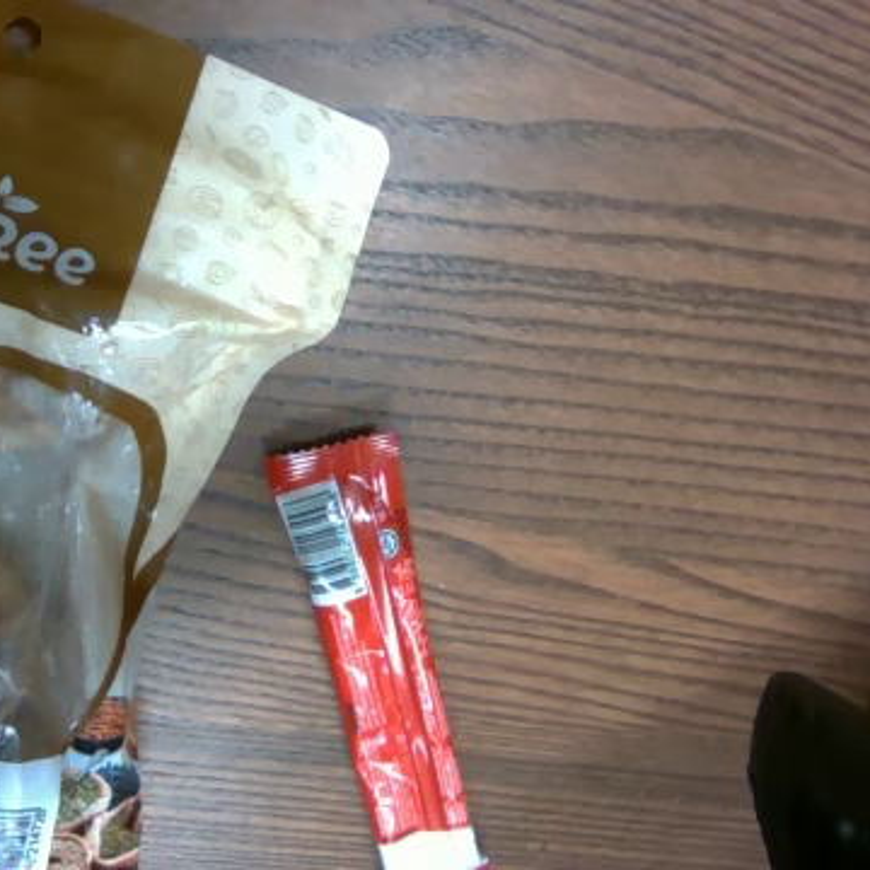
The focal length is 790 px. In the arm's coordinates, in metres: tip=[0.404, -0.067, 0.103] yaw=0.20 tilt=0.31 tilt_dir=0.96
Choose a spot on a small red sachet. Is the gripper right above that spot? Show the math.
Small red sachet: at (339, 486)
Going straight down, the gripper lands at: (229, 466)
Offset right in the image ≈ 0.026 m
Offset up in the image ≈ -0.003 m
Image right, in the arm's axes = (cos(yaw), sin(yaw)) = (cos(0.20), sin(0.20)) = (0.980, 0.199)
Image up, in the arm's axes = (-sin(yaw), cos(yaw)) = (-0.199, 0.980)
Move = offset right × image right + offset up × image up = 0.026 × (0.980, 0.199) + (-0.003) × (-0.199, 0.980) = (0.026, 0.002) m
New position = tip + move = (0.404, -0.067) + (0.026, 0.002) = (0.430, -0.065) m
Distance to move = √(0.026² + 0.002²) = 0.026 m
Lined up (within 0.02 m)? 0.026 ≥ 0.02, so no
